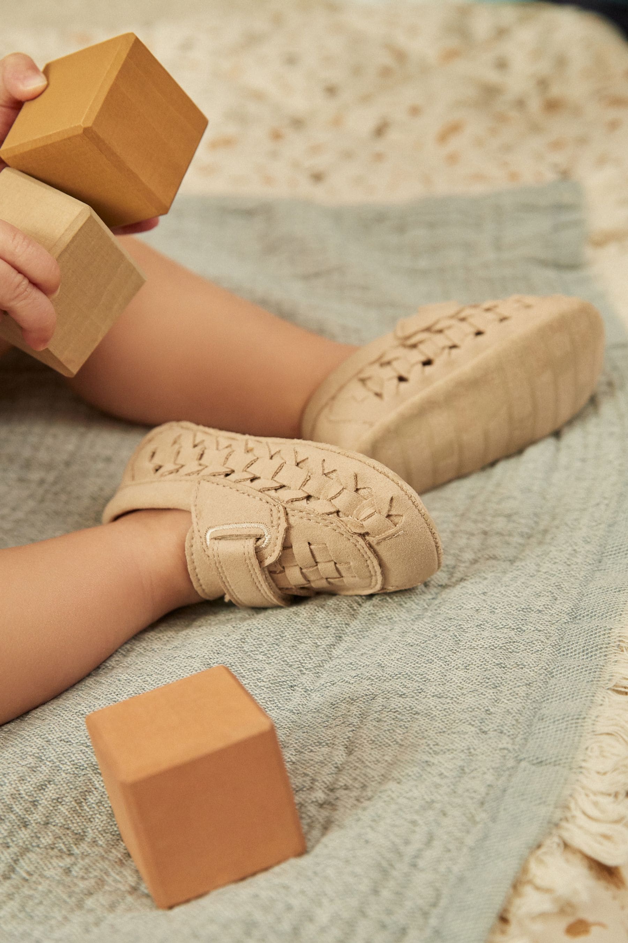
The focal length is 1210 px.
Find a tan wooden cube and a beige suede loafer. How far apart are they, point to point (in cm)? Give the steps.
Tan wooden cube: at (197, 784), depth ≈ 30.8 cm
Beige suede loafer: at (281, 516), depth ≈ 38.8 cm
Gap across the image ≈ 6.8 cm
Depth gap = 38.8 − 30.8 = 8.0 cm
Straight-line distance = √(gap across the image² + depth gap²) = √(6.8² + 8.0²) = 10.5 cm
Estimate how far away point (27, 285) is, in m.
0.368
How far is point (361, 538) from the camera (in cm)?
38.4
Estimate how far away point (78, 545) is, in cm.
39.7
